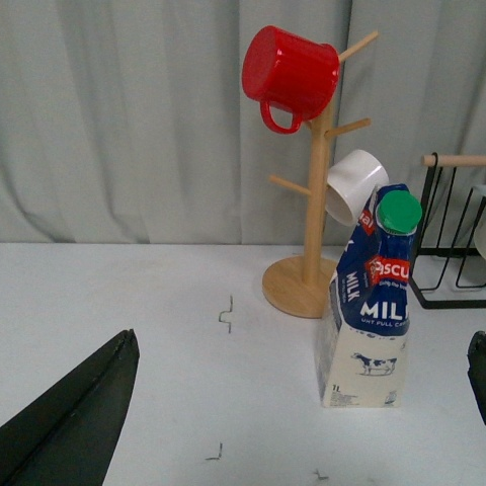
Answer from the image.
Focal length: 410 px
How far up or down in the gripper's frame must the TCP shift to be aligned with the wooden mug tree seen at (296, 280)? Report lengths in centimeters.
Down: 23.2 centimeters.
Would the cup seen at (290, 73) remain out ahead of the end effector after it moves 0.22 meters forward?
Yes.
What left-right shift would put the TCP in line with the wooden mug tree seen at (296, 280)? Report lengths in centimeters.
Right: 4.0 centimeters.
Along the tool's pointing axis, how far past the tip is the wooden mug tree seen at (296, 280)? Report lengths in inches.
~14.2 inches.
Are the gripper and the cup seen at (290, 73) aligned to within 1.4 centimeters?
No.
